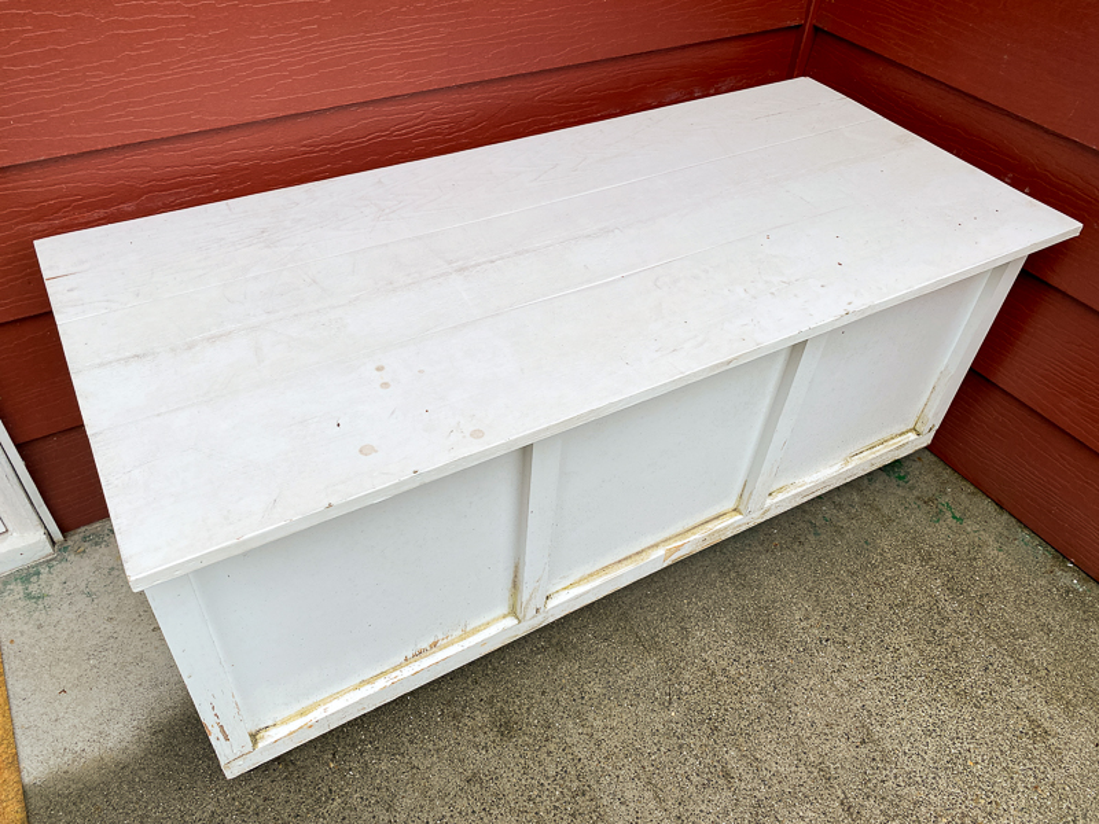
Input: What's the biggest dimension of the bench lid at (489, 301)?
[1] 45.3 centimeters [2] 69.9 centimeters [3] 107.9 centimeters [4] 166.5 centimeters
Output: 3
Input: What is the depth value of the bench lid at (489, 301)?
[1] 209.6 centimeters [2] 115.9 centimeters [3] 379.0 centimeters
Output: 2
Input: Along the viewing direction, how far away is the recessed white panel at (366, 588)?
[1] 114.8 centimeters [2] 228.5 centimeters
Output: 1
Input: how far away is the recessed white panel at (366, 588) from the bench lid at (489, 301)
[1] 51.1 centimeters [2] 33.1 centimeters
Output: 2
